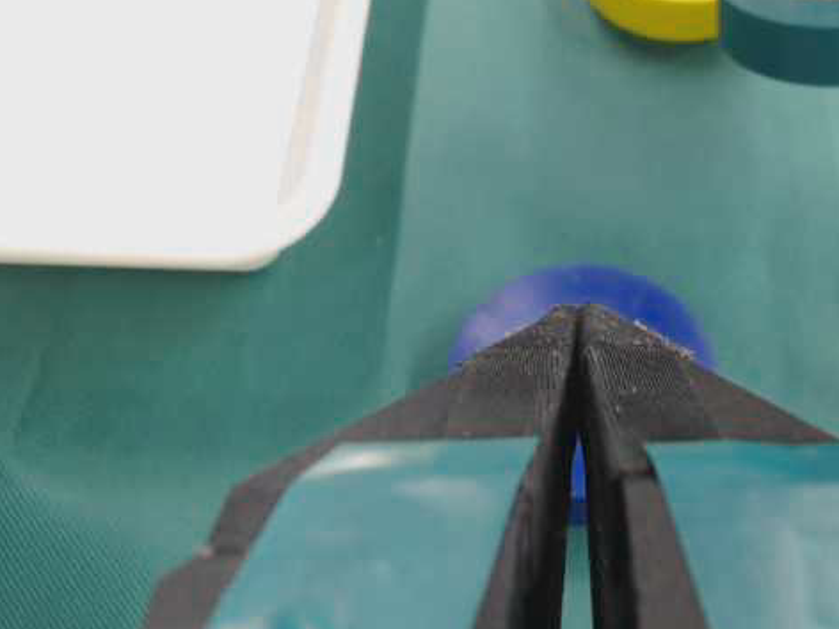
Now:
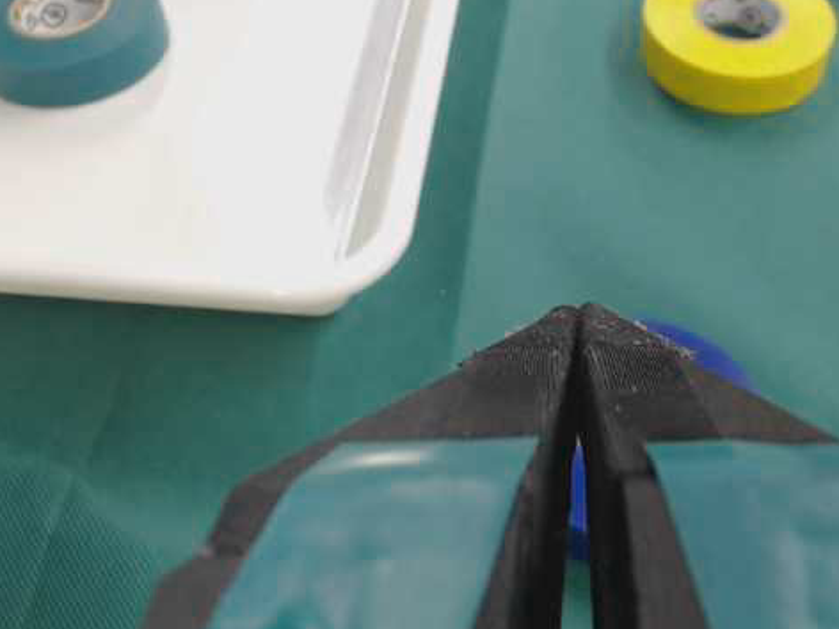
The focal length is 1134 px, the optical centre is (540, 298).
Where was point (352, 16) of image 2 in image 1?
out of view
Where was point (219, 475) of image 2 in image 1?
[152, 445]
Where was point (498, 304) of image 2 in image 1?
[438, 252]
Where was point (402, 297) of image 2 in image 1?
[337, 248]
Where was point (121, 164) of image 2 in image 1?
[34, 117]
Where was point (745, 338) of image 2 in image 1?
[694, 277]
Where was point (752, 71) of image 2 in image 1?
out of view
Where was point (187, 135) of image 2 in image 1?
[103, 84]
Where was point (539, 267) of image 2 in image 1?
[479, 211]
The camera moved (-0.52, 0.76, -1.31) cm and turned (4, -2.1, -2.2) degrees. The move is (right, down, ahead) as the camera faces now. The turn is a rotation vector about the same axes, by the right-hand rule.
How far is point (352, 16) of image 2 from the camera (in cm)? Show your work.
Same point in image 1: out of view, so can't triangulate
Depth ≈ 46.6 cm
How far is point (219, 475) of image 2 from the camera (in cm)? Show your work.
Same point in image 1: (152, 445)
Lens distortion: small
Corrected for the turn = (152, 445) rotated by (-4, 2.1, 2.2) degrees = (187, 510)
Shift in y = 510 − 475 = 35 px
Pixels from centre = 510 − 298 = 212 px
Depth = (focal length × move down − pixels from centre × move ahead) / shift = (1134 × 0.76 − 212 × (-1.31)) / 35 = (861.84 − (-277.72)) / 35 = 1139.56 / 35 = 32.6 cm
